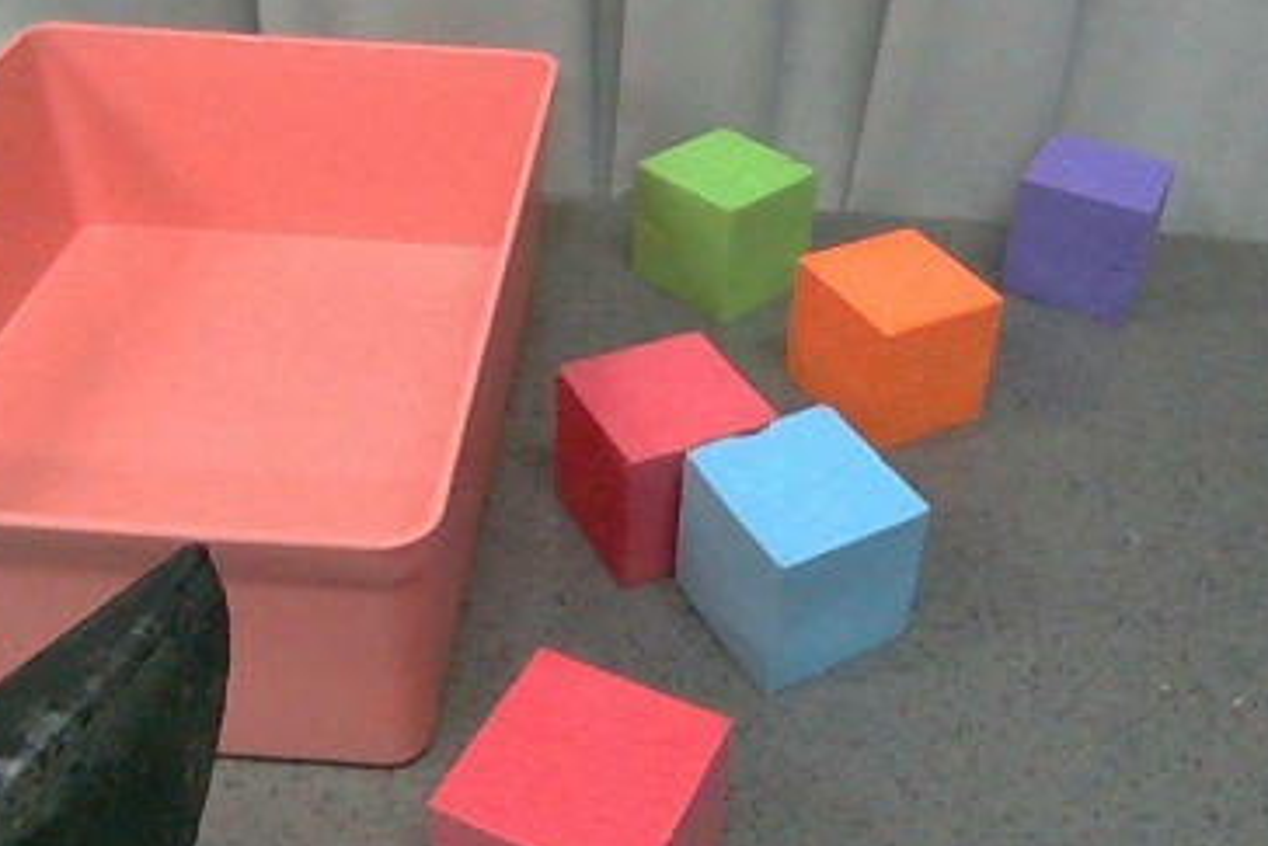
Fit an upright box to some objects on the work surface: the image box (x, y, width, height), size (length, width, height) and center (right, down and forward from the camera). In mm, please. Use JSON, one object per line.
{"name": "light blue cube", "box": [676, 407, 254, 286], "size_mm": [59, 58, 62], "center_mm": [52, 46, 461]}

